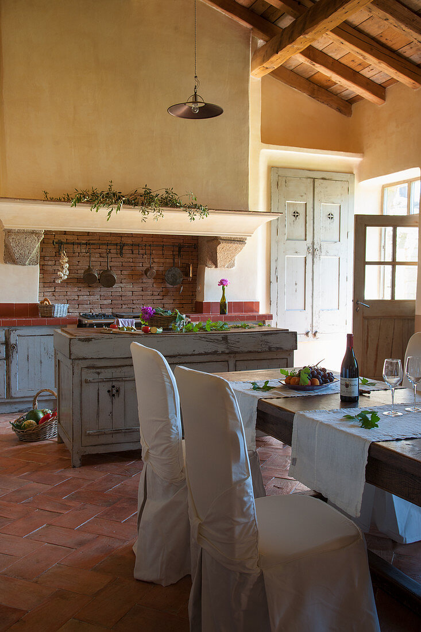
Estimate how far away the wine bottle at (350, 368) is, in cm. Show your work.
Edge pixels: (349, 333), (349, 402)
True span ~ 30.2 cm
Apparent span = 402 - 333 = 69 px
Focal length ~ 530 px
Distance = focal length * true span / apparent span = 530 * 30.2 / 69 = 232.0 cm
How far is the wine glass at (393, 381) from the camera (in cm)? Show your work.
Edge pixels: (392, 358), (392, 416)
True span ~ 23.0 cm
Apparent span = 416 - 358 = 58 px
Distance = focal length * true span / apparent span = 530 * 23.0 / 58 = 210.2 cm
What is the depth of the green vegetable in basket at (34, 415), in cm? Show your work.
Edge pixels: (26, 413), (41, 417)
True span ~ 13.2 cm
Apparent span = sqrt((41 - 26)**2 + (417 - 413)**2) = 16 px
Distance = focal length * true span / apparent span = 530 * 13.2 / 16 = 437.2 cm
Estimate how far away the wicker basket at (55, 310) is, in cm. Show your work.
Edge pixels: (38, 310), (67, 310)
True span ~ 31.6 cm
Apparent span = 67 - 38 = 29 px
Distance = focal length * true span / apparent span = 530 * 31.6 / 29 = 577.5 cm
